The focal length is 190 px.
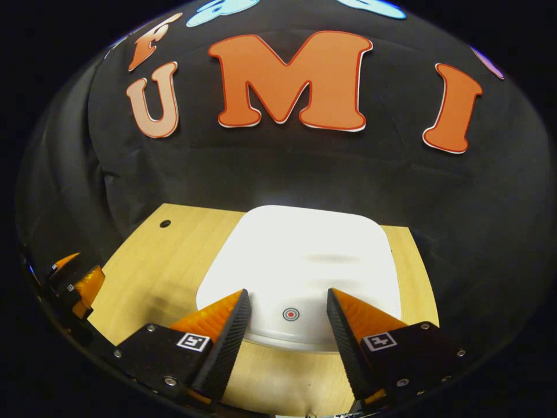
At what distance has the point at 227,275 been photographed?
6.77 inches

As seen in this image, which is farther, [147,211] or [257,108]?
[147,211]

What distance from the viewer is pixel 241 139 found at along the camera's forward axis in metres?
0.436

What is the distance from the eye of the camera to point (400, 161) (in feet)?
1.245

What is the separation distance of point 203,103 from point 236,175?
261 mm

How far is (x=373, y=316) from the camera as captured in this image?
3.46 inches

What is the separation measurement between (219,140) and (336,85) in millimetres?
328

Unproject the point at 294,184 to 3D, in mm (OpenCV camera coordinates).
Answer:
(44, -77, 513)

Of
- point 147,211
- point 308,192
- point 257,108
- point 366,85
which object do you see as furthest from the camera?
point 147,211

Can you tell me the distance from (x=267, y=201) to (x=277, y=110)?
0.327 metres

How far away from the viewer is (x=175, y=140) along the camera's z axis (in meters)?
0.477

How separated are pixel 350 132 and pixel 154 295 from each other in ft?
2.386

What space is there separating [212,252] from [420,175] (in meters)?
0.667

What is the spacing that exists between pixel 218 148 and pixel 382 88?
0.443 meters

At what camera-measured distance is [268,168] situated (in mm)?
492

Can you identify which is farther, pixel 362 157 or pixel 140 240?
pixel 140 240

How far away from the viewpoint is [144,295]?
1.323 ft

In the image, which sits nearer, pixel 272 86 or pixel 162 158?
pixel 272 86

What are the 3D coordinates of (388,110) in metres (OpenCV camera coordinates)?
(0.232, -0.245, 0.291)

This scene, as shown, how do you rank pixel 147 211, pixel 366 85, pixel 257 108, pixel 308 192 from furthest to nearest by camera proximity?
pixel 147 211 > pixel 308 192 > pixel 257 108 > pixel 366 85

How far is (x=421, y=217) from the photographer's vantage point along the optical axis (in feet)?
1.623

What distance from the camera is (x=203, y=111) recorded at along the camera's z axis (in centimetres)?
38.6

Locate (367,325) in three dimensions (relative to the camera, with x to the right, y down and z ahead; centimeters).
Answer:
(5.1, 7.7, 7.8)
